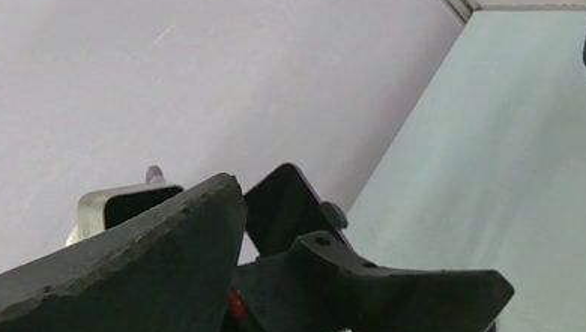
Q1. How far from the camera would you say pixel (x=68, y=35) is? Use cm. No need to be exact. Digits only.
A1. 76

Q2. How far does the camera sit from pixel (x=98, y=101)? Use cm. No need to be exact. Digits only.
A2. 79

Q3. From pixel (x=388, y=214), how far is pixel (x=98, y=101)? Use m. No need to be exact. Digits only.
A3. 0.37

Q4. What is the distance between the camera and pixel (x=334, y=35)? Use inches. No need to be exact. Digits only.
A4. 36

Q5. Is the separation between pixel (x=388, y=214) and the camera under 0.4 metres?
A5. no

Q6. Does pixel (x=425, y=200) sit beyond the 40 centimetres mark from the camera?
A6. yes

